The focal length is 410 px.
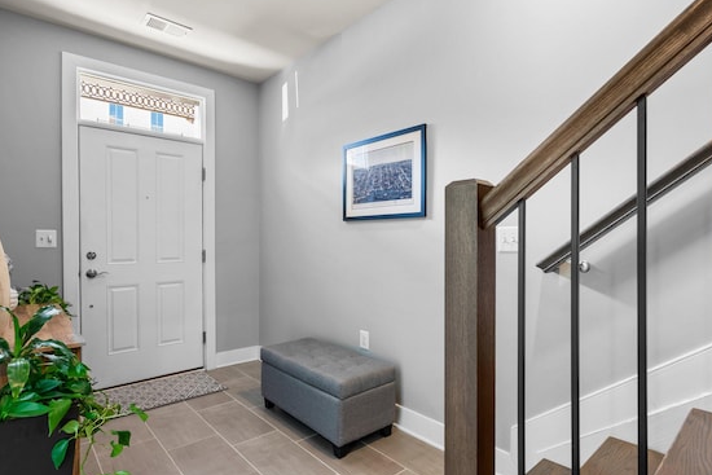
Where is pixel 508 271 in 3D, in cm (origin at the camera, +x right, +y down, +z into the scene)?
(74, 17, 200)

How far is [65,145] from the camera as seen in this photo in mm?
2887

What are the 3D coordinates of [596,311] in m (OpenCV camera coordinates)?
(0.98, 0.30, 1.66)

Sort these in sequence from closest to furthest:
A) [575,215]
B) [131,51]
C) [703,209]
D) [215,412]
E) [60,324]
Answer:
1. [575,215]
2. [703,209]
3. [60,324]
4. [215,412]
5. [131,51]

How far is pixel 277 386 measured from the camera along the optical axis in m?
2.56

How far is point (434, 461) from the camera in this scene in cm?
210

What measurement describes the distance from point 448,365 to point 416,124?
1737 millimetres

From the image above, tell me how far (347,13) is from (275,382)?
96.3 inches

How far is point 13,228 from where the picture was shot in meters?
2.70

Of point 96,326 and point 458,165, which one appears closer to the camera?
point 458,165

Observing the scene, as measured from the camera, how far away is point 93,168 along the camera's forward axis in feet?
9.85

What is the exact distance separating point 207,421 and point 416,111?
2.29m

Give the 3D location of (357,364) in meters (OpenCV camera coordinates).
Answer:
(0.01, 0.75, 2.40)

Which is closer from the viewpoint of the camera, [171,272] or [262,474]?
[262,474]

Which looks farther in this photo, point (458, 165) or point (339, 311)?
point (339, 311)

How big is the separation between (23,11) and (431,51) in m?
2.67

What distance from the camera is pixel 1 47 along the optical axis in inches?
106

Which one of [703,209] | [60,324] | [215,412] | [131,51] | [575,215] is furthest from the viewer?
[131,51]

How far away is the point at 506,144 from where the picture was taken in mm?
2006

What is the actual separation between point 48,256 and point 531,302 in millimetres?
3100

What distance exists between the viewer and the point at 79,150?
295 centimetres

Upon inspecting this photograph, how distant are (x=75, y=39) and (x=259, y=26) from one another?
4.36 feet

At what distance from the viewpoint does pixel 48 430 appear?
1156 mm
